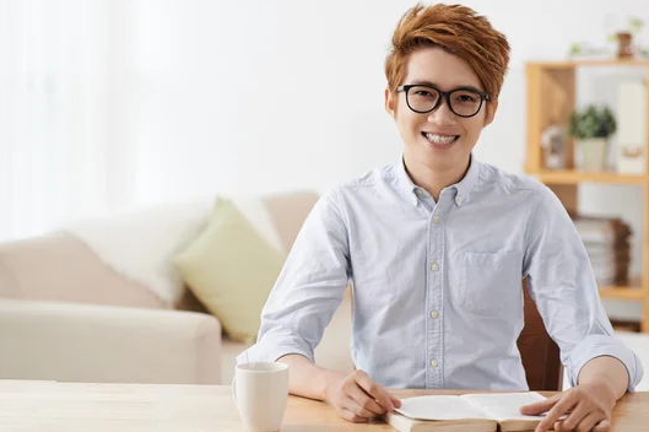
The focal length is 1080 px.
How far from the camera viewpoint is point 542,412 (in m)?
1.43

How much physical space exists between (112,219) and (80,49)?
1559 millimetres

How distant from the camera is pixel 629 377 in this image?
1.60 metres

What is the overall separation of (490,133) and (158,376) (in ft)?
8.04

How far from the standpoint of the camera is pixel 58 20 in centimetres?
448

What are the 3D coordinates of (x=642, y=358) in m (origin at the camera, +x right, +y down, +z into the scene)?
(0.90, 0.40, 3.04)

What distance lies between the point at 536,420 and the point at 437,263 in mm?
437

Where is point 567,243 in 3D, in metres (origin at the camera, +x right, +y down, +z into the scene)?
(0.41, 0.05, 1.80)

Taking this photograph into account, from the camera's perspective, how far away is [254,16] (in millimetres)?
5034

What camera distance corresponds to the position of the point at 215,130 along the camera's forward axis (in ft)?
16.8

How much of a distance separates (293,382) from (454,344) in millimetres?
330

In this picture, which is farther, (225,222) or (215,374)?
(225,222)

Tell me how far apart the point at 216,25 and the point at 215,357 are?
266 cm

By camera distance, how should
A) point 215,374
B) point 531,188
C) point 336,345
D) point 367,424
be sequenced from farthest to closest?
point 336,345
point 215,374
point 531,188
point 367,424

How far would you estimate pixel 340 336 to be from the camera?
135 inches

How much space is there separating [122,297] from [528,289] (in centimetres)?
157

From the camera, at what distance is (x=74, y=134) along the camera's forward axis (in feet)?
15.1

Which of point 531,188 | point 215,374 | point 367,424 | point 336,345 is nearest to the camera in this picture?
point 367,424

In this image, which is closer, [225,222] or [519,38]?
[225,222]

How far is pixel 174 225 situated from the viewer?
3505 mm

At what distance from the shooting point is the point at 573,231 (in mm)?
1823

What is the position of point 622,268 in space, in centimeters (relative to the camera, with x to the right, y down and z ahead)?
(123, 21, 444)

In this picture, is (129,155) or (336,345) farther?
(129,155)
